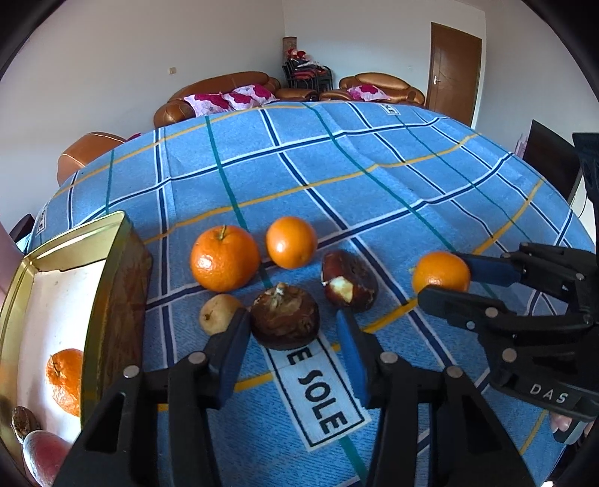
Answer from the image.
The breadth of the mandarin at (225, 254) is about 1.8 inches.
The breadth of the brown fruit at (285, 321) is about 1.4 inches.
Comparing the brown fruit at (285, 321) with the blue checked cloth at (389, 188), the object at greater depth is the blue checked cloth.
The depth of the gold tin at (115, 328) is 3.9 inches.
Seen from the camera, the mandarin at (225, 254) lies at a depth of 5.3 inches.
